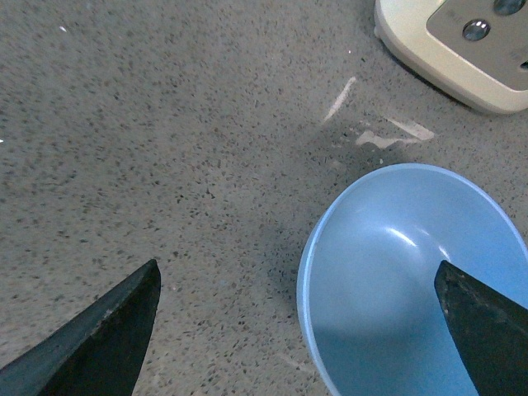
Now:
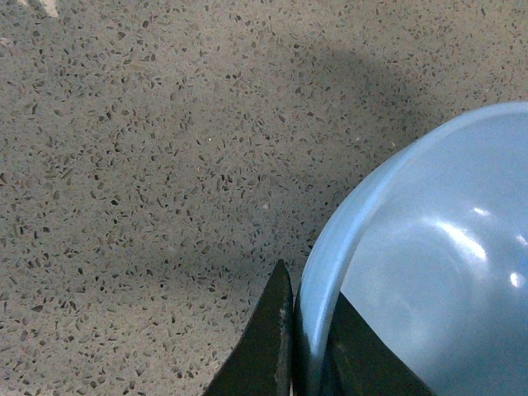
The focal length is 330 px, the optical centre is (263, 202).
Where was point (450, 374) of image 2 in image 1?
out of view
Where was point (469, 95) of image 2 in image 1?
out of view
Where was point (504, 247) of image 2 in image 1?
out of view
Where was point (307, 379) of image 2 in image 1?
on the gripper
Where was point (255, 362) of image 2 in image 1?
on the gripper
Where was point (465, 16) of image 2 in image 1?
out of view
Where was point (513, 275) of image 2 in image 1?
out of view
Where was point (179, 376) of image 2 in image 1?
out of view
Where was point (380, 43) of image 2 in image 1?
out of view
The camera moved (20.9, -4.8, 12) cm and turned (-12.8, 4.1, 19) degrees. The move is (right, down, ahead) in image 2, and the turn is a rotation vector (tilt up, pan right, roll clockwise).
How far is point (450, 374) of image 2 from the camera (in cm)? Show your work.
In image 1: out of view, so can't triangulate
Depth ≈ 13.2 cm
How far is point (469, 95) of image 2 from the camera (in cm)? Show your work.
In image 1: out of view, so can't triangulate
Depth ≈ 18.0 cm
